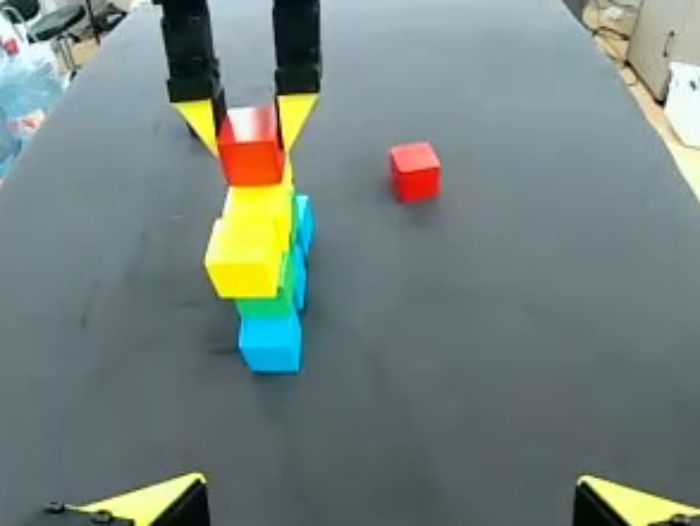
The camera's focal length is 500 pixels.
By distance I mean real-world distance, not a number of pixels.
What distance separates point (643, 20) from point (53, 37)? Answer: 2630 millimeters
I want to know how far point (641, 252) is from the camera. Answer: 335 millimeters
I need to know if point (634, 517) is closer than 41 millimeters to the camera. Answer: nope
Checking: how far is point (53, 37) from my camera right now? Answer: 1874 millimeters
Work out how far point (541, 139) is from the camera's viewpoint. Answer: 422 millimeters
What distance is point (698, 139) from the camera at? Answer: 1569 millimeters
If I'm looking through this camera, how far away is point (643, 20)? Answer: 1735 millimeters
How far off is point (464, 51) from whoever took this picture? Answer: 530 millimeters
